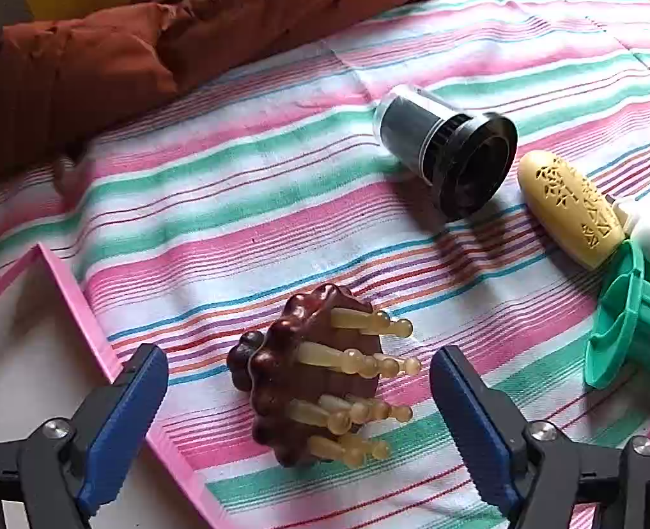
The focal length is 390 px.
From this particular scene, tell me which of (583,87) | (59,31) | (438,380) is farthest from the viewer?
(583,87)

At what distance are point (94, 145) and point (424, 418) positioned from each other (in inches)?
10.99

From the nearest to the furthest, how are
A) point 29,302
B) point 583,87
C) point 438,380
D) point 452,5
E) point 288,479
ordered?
point 438,380
point 288,479
point 29,302
point 583,87
point 452,5

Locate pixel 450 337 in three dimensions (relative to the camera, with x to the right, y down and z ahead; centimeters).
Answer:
(5.6, 3.3, 16.9)

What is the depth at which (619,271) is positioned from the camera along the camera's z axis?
160mm

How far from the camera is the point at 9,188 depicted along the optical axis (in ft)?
0.812

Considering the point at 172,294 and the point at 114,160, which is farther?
the point at 114,160

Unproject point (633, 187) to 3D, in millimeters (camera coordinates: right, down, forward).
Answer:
(211, -48, 203)

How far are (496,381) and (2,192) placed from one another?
37.6cm

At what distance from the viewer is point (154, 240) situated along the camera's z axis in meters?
0.205

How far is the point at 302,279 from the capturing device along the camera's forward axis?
0.617 ft

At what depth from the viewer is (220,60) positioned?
0.272 metres

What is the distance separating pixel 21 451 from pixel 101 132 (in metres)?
0.267

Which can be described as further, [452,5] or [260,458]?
[452,5]

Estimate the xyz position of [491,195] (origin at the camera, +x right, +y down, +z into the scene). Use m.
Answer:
(0.091, -0.036, 0.199)

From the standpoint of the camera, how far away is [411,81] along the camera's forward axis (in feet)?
0.866

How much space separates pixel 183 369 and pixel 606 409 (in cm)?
19.9

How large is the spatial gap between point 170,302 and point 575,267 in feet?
0.696

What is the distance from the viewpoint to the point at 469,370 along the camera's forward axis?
101 mm

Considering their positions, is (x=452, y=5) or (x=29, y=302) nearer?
(x=29, y=302)

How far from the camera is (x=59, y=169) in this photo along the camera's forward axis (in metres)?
0.252

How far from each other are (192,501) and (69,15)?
0.832 m

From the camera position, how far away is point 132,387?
90 millimetres
